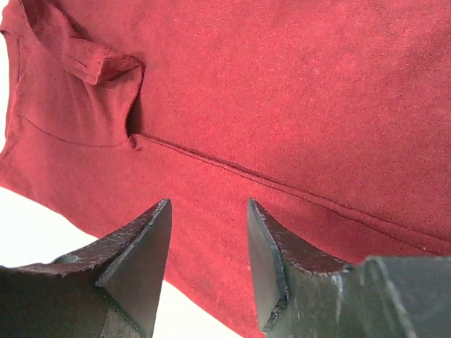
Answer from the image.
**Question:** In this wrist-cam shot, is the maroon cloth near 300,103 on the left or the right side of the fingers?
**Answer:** right

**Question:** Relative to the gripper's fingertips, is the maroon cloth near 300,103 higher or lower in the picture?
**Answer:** higher

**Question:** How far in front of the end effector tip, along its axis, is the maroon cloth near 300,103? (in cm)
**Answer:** 6.5 centimeters

